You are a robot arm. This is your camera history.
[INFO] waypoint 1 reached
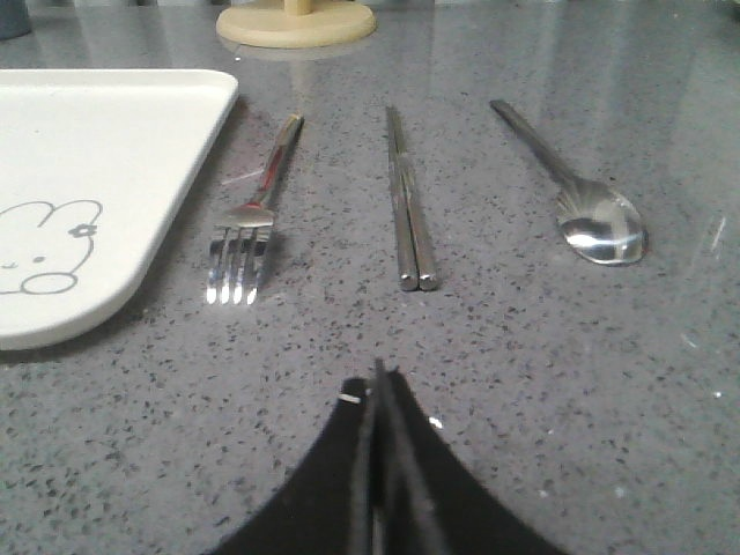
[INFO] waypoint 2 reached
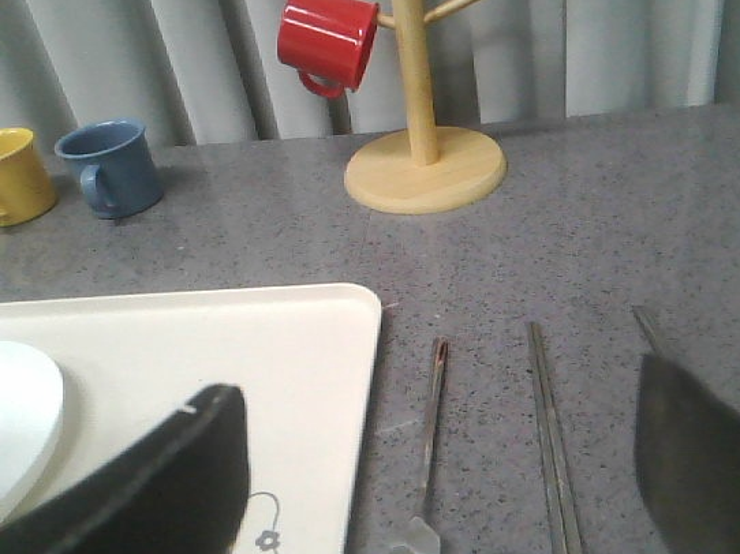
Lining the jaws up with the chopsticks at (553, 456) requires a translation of 59 mm right and 158 mm down.
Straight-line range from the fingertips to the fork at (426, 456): 258 mm.
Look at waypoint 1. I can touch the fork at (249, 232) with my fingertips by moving 51 mm left, 2 mm up and 121 mm forward.
